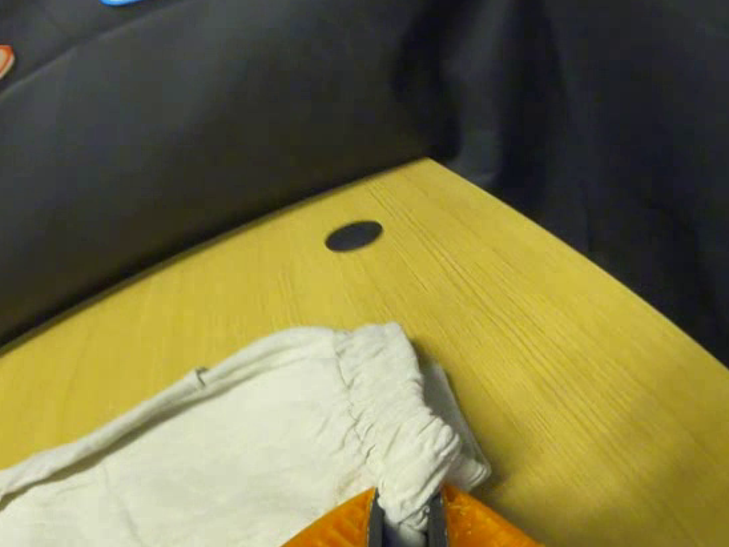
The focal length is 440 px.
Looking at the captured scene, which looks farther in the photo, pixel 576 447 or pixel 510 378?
pixel 510 378

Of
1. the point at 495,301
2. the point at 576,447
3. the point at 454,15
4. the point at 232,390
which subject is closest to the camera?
the point at 576,447

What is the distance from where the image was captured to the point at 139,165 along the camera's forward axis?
42.0 centimetres

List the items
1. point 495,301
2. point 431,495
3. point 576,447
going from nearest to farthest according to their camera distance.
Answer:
point 431,495 < point 576,447 < point 495,301

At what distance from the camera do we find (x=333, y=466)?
153mm

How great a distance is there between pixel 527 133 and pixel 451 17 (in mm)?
208

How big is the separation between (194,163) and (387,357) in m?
0.385

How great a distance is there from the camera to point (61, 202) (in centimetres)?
39.8

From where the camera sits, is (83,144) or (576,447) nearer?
(576,447)

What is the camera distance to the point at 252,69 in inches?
16.24

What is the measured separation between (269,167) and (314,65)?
0.146m

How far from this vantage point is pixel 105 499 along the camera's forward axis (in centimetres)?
17.3

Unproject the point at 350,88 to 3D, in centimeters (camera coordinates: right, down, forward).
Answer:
(-2.0, -25.2, 46.7)

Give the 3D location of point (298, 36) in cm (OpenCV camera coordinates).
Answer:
(-7.9, -30.4, 40.8)

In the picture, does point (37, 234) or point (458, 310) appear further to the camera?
point (37, 234)

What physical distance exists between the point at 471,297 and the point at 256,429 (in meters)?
0.172

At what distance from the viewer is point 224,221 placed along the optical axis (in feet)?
1.638

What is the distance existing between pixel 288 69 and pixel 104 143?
222 millimetres

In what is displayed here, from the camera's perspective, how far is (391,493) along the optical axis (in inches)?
4.52

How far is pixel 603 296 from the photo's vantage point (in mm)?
251

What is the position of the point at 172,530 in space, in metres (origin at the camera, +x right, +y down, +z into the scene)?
(-0.094, 0.132, 0.150)

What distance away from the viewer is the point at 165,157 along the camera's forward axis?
429 millimetres

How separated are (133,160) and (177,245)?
0.440 feet
